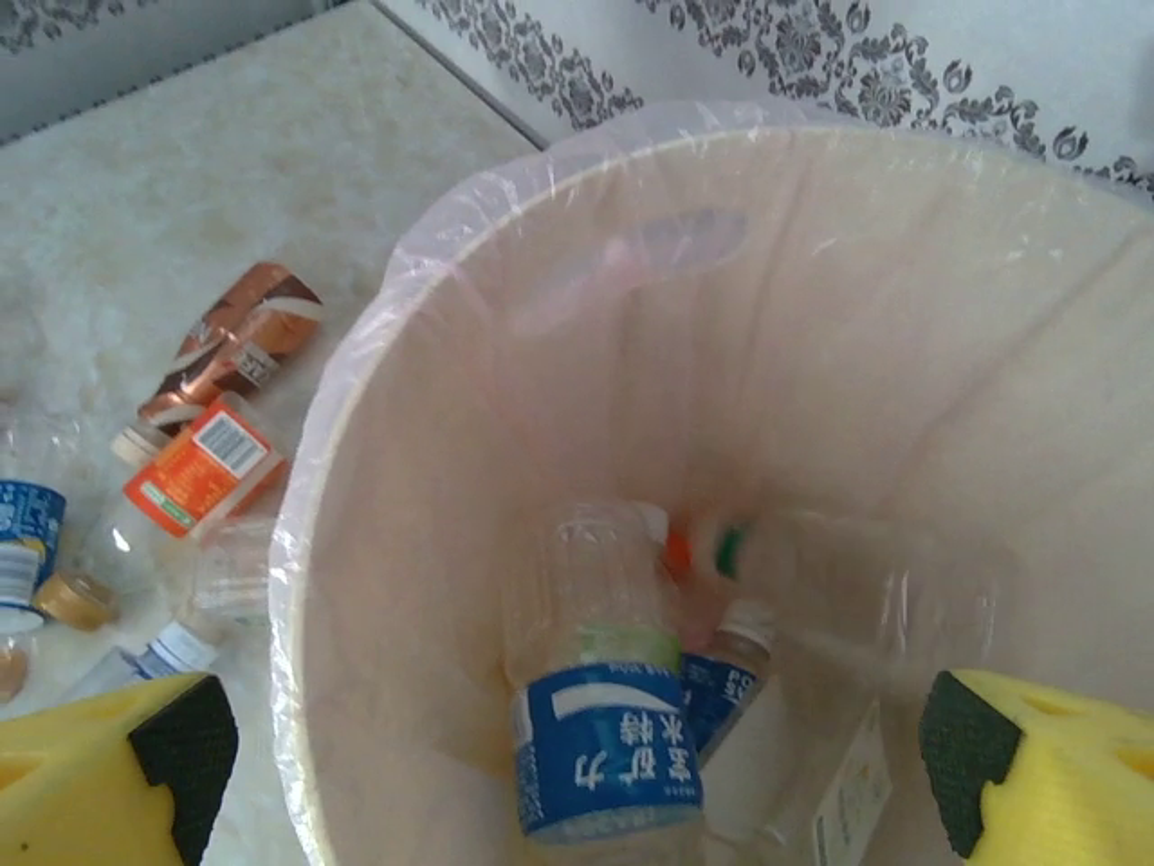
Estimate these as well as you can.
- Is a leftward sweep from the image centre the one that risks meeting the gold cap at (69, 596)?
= yes
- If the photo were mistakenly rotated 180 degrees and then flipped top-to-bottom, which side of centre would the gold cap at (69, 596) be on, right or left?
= right
